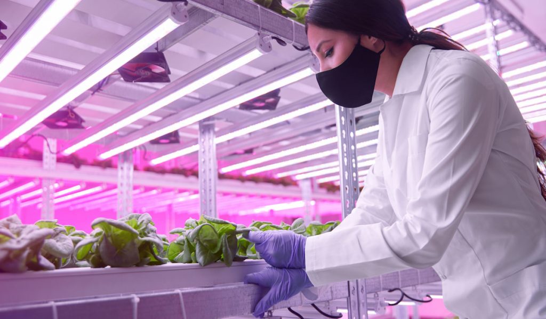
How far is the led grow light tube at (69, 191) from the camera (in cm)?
646.9
